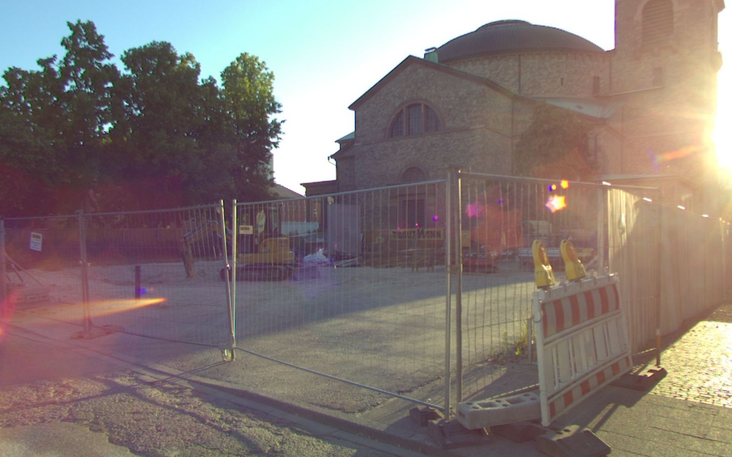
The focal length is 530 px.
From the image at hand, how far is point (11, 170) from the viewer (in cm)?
2592

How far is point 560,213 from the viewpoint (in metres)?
38.6

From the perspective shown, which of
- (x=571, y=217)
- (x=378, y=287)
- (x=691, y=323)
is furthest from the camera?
(x=571, y=217)

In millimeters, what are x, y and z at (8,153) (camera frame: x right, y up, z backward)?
(-17659, 3593, -25600)

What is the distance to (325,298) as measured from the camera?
11.9 metres

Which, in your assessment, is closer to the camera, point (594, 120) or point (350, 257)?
point (350, 257)

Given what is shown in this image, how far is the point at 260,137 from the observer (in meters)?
61.9

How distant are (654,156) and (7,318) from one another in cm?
5926

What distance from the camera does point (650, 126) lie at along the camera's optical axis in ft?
184

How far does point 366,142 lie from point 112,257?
32.6m

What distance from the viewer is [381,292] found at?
13.4 m

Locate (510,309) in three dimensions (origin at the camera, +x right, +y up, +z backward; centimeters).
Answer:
(274, -151, -1017)

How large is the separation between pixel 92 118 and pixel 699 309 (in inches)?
1278

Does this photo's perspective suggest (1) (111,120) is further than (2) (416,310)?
Yes

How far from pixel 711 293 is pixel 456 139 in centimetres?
4192

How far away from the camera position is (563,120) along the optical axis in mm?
38595

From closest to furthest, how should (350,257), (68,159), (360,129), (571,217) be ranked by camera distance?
(350,257), (68,159), (571,217), (360,129)

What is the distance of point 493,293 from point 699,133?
51.0m

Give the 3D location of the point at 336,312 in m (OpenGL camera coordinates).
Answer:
(-0.55, -1.51, -9.74)

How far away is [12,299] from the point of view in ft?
34.1

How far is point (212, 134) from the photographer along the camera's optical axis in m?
52.1

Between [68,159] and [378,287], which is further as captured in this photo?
[68,159]

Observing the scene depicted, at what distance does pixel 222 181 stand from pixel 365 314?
1165 inches
